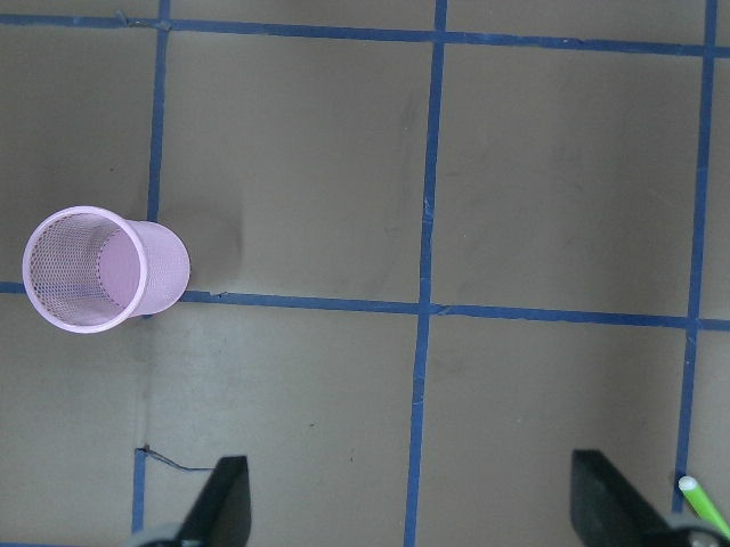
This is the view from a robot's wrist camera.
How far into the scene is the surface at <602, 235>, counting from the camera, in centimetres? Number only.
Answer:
47
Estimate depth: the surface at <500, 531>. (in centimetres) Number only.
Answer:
48
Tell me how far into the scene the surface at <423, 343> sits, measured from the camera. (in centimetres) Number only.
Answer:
47
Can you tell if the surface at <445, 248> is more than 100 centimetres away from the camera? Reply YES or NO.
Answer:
NO.
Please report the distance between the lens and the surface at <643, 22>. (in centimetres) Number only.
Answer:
46
